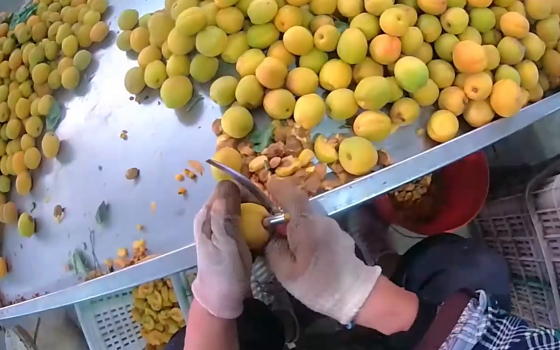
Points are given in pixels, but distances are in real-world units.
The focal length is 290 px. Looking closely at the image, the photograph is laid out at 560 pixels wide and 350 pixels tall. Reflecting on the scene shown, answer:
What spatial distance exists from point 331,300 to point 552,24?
0.532 m

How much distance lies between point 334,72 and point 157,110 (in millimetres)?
289

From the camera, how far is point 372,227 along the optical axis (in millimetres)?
658

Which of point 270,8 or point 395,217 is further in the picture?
point 395,217

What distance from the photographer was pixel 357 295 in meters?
0.225

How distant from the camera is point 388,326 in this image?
22.0 centimetres

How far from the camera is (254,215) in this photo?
0.256 meters

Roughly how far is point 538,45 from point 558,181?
0.277 m

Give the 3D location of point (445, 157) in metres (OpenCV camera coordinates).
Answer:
(0.200, -0.021, 0.307)

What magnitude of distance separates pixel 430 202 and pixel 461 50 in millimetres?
431

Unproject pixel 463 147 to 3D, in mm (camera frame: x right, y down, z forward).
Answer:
(230, -34, 305)

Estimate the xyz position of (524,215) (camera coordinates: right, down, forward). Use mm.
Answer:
(539, 100, 461)

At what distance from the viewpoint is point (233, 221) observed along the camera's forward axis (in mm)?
235

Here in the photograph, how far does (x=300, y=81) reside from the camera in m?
0.364

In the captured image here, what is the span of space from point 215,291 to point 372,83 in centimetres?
28.6

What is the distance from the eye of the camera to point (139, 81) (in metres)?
0.422

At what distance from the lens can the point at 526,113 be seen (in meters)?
0.298

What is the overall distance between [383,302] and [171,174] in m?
0.329

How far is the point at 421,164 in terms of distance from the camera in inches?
12.14
